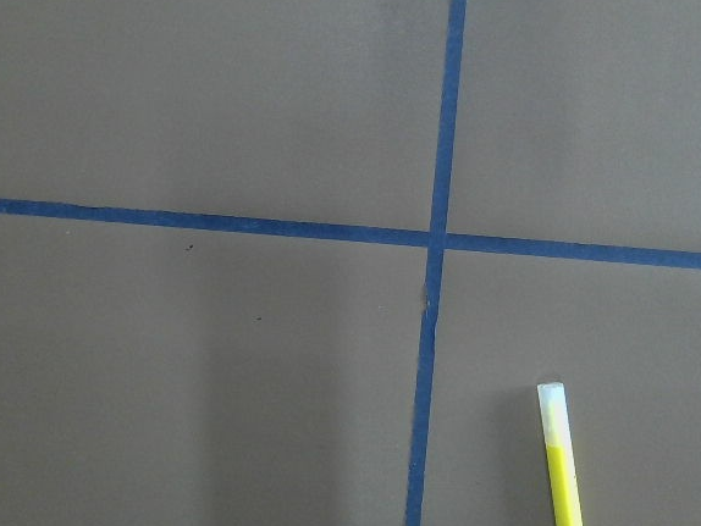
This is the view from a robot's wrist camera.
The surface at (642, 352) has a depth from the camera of 34.7 centimetres.
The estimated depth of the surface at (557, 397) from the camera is 34.6 centimetres.
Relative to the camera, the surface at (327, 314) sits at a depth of 36.3 centimetres.
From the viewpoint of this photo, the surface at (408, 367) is 35.9 centimetres away.
